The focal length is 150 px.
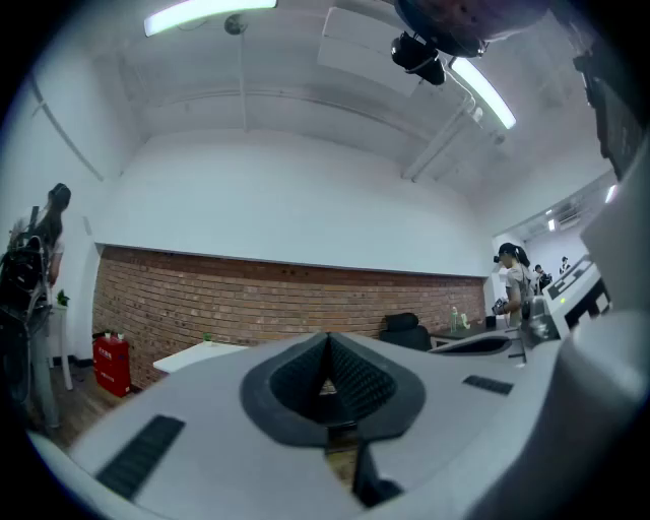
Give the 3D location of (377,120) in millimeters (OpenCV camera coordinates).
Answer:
(607, -1640, 1398)

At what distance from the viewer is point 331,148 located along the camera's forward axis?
63.66 inches

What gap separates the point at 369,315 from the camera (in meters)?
1.303

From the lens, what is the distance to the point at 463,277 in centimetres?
184.0

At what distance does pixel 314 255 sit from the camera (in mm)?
1188

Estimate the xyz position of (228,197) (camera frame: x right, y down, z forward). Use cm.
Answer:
(-83.5, -52.2, 112.7)

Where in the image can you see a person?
(510, 285)

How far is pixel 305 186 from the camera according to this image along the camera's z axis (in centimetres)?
134.7

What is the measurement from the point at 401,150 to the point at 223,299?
2.675 metres

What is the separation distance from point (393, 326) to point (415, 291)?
1.889ft

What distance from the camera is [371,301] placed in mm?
1350

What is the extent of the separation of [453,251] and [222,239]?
2.561 metres

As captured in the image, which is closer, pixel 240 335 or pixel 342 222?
pixel 240 335

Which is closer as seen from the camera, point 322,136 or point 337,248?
point 337,248

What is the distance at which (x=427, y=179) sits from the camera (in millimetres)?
2023

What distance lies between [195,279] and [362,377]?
4.717 feet

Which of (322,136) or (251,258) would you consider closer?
(251,258)

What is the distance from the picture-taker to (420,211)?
1705 millimetres
